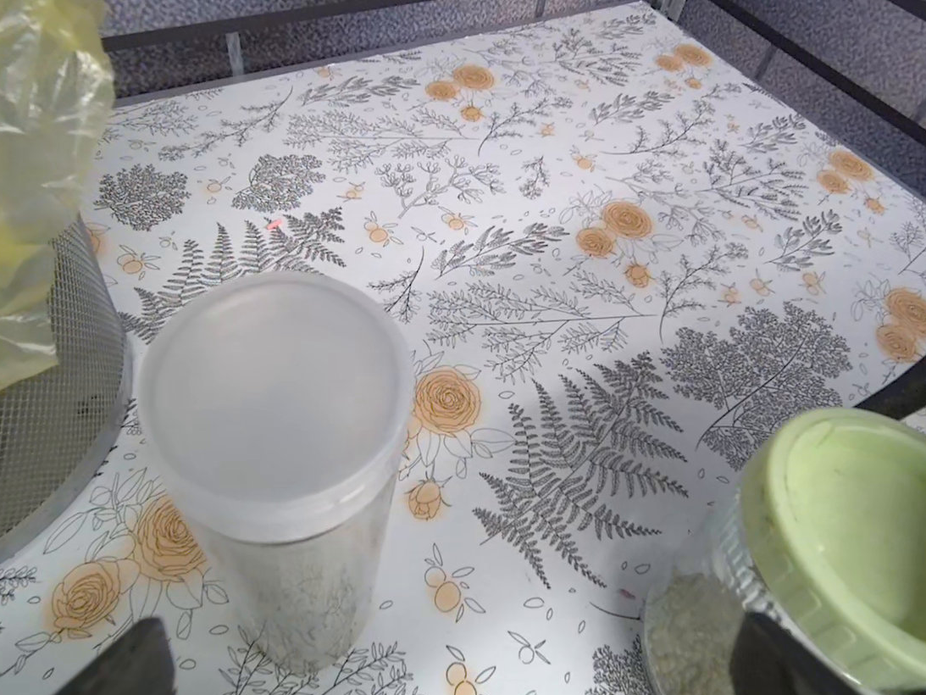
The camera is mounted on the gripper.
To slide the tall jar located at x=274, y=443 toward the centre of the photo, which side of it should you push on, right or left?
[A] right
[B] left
[B]

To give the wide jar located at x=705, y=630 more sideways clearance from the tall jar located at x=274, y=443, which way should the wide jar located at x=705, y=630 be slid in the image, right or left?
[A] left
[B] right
[B]

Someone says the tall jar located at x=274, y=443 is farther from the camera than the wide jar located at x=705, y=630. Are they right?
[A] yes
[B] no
[B]

